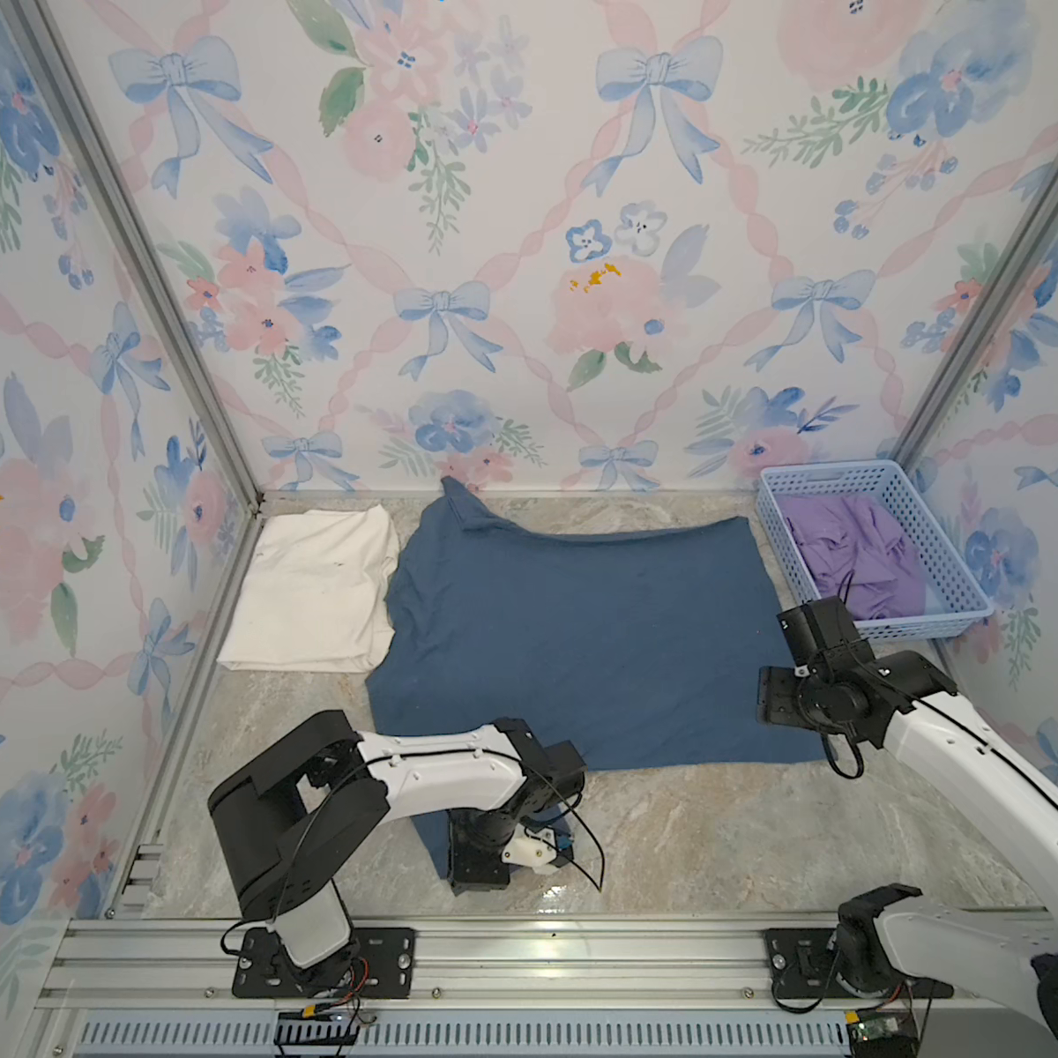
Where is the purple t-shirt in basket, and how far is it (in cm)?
(845, 542), 113.1 cm
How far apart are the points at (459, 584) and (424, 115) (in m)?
0.66
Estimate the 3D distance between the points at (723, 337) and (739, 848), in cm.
74.0
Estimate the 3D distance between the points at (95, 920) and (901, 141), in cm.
140.2
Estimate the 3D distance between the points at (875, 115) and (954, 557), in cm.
63.9
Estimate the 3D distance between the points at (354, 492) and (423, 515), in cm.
16.0
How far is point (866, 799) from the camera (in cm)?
88.6
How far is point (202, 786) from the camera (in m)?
0.89
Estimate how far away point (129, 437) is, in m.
0.91
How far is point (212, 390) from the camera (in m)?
1.08
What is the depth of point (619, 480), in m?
1.25
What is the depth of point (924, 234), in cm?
90.0
